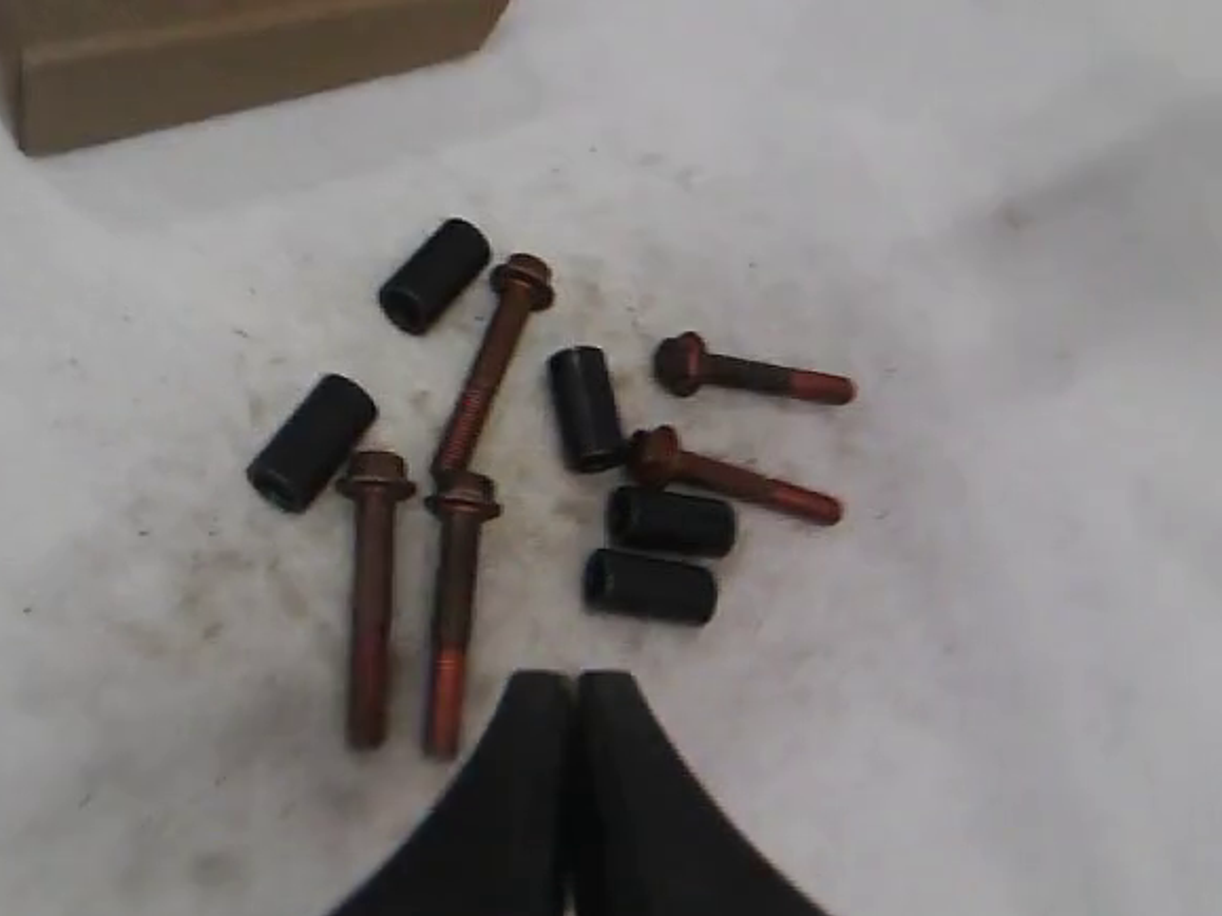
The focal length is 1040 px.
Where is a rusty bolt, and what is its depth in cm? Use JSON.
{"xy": [520, 279], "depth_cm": 28.7}
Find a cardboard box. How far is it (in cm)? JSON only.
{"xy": [79, 72], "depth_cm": 24.1}
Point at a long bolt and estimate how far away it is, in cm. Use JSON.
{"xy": [465, 505], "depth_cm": 25.8}
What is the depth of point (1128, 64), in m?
0.437
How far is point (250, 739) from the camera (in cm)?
23.3
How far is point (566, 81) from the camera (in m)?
0.327
